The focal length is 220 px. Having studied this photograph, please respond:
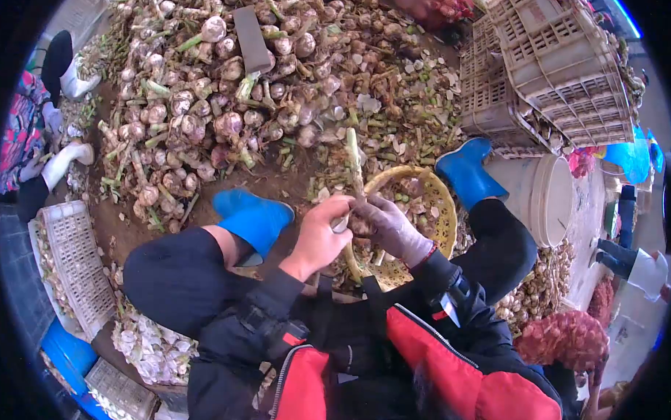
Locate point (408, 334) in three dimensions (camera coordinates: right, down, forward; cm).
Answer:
(8.8, 15.1, 23.1)

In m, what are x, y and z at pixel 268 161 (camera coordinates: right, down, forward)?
(-0.186, -0.132, 0.594)

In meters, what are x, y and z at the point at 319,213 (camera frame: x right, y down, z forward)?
(-0.022, 0.005, 0.306)

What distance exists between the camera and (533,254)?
1.038 feet

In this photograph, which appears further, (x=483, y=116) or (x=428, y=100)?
(x=428, y=100)

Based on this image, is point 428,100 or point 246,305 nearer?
point 246,305

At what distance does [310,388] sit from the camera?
0.155 metres

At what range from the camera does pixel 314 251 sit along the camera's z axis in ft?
0.973

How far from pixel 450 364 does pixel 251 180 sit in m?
0.608

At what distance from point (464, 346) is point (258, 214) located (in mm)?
466

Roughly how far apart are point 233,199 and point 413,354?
510 millimetres

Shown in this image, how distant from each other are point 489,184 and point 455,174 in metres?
0.109

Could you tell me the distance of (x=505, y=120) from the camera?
0.473 meters

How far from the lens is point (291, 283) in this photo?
29.3cm

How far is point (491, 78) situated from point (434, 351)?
733 mm

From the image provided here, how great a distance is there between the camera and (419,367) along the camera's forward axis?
0.194 meters

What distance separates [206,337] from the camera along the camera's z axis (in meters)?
0.237

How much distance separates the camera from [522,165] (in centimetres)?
51.3

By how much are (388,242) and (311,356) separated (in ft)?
0.667

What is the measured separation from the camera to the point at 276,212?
0.531 meters

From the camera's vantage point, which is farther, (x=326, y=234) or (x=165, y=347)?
(x=165, y=347)
